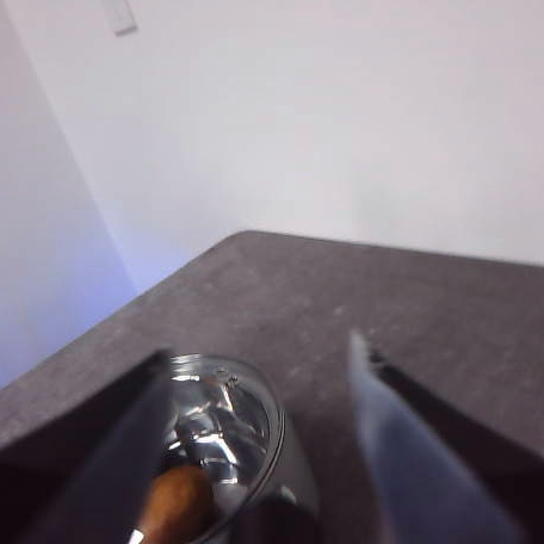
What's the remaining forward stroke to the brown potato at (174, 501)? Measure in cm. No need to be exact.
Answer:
Approximately 24 centimeters
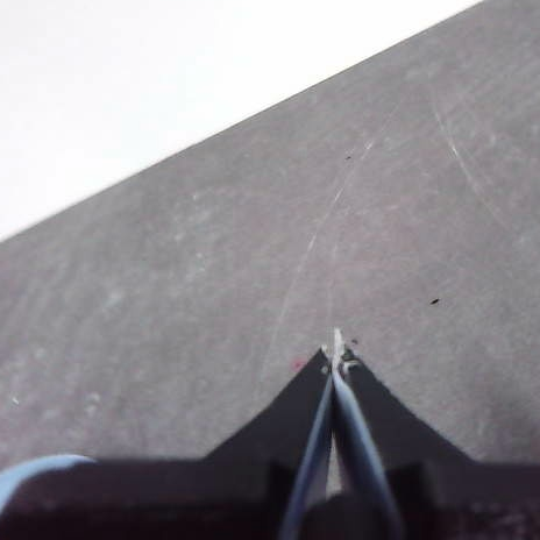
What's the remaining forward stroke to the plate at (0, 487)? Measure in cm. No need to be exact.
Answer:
Approximately 12 centimeters
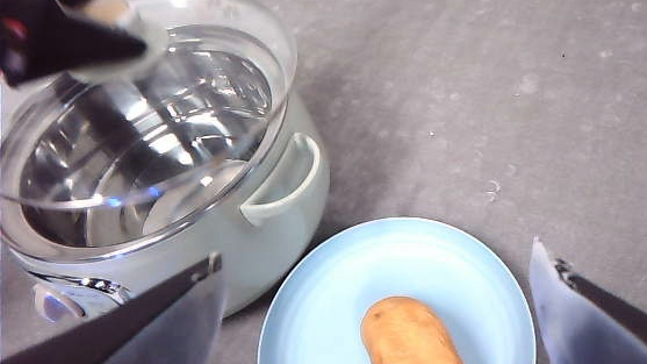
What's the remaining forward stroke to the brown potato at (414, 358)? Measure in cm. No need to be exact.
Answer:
Approximately 15 centimeters
